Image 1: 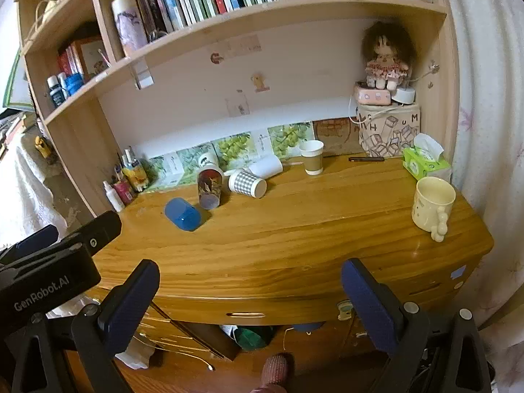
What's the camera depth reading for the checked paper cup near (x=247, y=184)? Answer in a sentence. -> The camera depth at the checked paper cup near (x=247, y=184) is 58.2 cm.
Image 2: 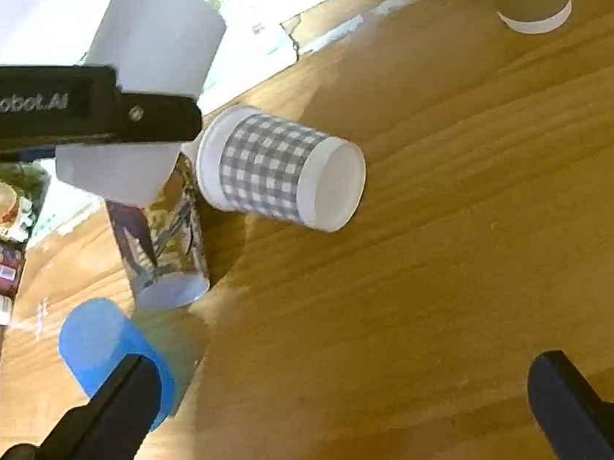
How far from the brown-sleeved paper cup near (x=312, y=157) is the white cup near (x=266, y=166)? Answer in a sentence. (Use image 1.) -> The segment joining the white cup near (x=266, y=166) and the brown-sleeved paper cup near (x=312, y=157) has a length of 13.7 cm.
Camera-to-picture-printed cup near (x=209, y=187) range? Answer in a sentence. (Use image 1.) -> The camera is separated from the picture-printed cup near (x=209, y=187) by 60.0 cm.
